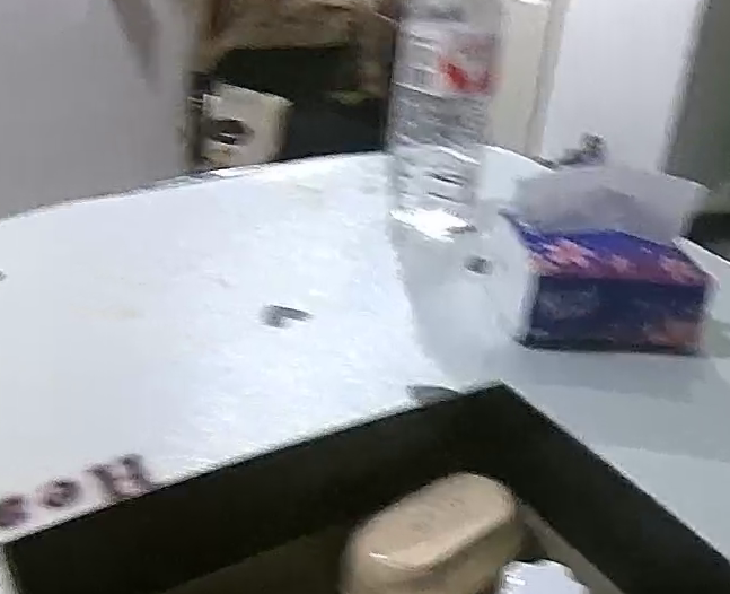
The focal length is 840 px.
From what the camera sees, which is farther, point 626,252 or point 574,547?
point 626,252

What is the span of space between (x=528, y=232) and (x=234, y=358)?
0.600 ft

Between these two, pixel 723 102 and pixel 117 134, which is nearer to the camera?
pixel 117 134

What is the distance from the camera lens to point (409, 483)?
308 millimetres

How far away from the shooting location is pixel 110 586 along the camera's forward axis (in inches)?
9.96

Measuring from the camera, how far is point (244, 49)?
1201 mm

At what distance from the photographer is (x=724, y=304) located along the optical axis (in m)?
0.562

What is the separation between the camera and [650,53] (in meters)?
1.768

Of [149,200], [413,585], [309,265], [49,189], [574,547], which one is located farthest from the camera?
[49,189]

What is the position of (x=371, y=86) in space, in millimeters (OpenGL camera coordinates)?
(2, 328, -1287)

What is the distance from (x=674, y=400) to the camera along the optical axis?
17.39 inches

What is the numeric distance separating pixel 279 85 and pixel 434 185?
0.690 metres

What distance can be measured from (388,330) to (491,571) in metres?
0.226

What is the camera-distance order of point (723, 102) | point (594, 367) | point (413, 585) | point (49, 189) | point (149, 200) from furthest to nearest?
point (723, 102) → point (49, 189) → point (149, 200) → point (594, 367) → point (413, 585)

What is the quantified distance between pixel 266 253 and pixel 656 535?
0.372 meters

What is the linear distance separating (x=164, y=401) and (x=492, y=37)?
1.119 feet

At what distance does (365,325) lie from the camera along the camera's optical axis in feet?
1.608

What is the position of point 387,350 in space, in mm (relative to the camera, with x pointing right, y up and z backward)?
(13, -30, -467)

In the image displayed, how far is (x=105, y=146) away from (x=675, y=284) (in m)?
0.957

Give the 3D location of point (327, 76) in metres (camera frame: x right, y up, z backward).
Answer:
(-0.064, 0.336, -1.254)

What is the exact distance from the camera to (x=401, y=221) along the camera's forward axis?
2.091ft

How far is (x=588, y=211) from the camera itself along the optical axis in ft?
1.596

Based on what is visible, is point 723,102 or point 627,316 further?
point 723,102
